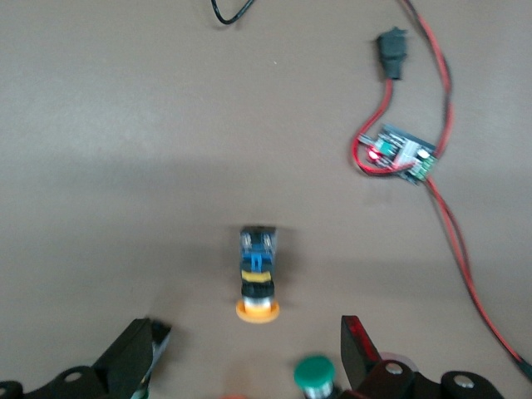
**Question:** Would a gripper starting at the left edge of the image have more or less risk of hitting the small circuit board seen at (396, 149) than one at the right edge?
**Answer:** less

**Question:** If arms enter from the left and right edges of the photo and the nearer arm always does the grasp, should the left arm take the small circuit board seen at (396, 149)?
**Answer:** no

